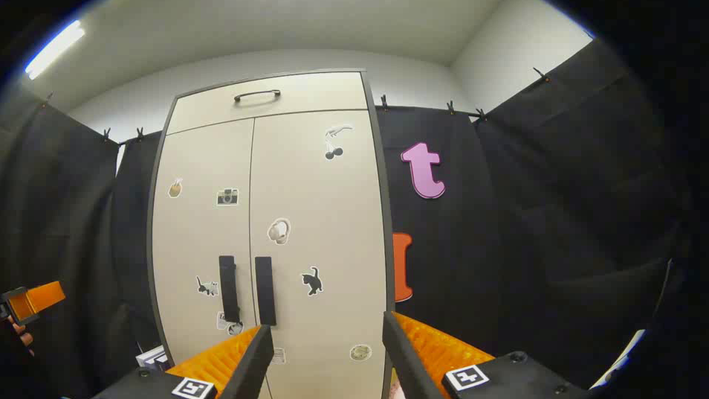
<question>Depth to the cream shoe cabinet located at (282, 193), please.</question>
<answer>455 mm</answer>
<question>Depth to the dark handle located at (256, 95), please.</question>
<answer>528 mm</answer>
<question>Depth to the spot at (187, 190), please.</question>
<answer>438 mm</answer>
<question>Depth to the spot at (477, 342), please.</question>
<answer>803 mm</answer>
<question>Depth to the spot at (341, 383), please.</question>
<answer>360 mm</answer>
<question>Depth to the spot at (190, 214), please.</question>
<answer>425 mm</answer>
